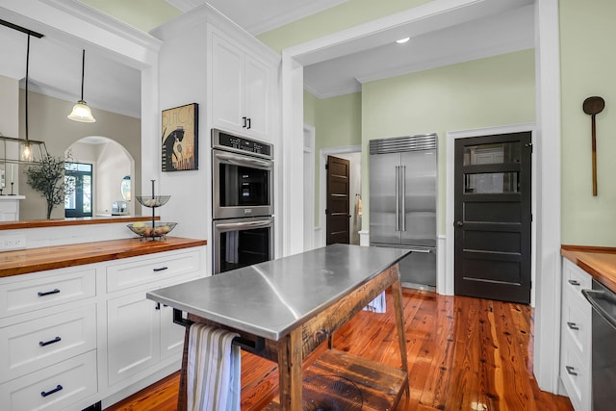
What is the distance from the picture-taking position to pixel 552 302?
75.9 inches

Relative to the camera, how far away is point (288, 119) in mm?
3055

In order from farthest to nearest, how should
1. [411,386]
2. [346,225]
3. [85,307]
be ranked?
[346,225], [411,386], [85,307]

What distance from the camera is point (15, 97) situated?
178 inches

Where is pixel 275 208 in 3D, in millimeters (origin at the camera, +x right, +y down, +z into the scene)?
(-325, 29, 3029)

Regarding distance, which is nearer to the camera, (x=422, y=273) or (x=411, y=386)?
(x=411, y=386)

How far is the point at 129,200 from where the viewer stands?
24.4 ft

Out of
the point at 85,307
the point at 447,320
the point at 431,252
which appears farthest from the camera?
the point at 431,252

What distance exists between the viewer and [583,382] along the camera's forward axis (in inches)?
59.4

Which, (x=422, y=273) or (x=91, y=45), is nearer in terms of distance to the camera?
(x=91, y=45)

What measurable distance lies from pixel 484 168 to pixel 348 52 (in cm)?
225

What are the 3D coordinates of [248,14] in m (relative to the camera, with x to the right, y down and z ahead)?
(-0.59, -1.89, 2.98)

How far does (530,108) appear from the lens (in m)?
3.55

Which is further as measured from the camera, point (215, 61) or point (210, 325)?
point (215, 61)

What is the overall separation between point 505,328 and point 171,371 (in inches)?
117

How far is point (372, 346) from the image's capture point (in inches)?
99.9

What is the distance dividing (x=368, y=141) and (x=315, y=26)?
1918mm

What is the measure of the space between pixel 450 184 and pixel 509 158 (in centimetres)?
71

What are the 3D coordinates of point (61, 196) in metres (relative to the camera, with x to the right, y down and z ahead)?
(-4.30, -0.15, 5.24)

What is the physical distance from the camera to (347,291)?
1.11 meters

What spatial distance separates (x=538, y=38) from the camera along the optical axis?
199 centimetres

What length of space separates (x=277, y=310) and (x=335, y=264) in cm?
70

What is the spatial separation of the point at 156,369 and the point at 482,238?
371 cm
